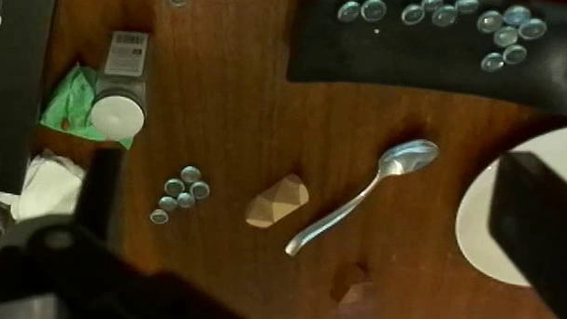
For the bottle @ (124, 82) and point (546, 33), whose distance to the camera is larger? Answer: point (546, 33)
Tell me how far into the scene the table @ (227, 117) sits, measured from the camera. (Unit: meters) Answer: 0.656
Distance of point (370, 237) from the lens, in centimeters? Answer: 77.9
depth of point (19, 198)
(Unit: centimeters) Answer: 65.7
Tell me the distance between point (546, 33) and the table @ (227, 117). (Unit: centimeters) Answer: 28.2
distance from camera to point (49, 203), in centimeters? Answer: 67.9
